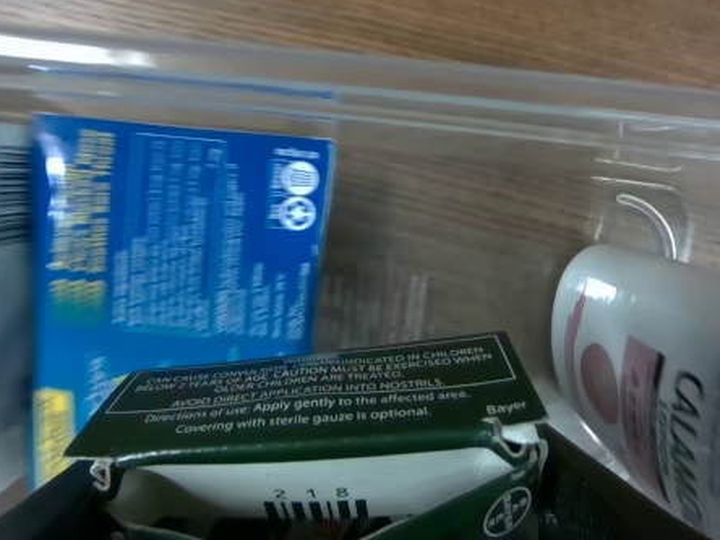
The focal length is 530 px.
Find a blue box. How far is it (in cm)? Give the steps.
Position in the image: (182, 210)
Edges: (34, 300), (315, 300)
Size in pixels = 315 − 34 = 281 px
True size ≈ 7.8 cm
Distance = focal length × true size ÷ size in pixels = 530 × 7.8 ÷ 281 = 14.7 cm
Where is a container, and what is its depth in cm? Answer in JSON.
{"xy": [510, 166], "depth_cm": 17.2}
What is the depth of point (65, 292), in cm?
14.4
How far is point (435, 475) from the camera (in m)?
0.066
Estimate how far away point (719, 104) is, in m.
0.167
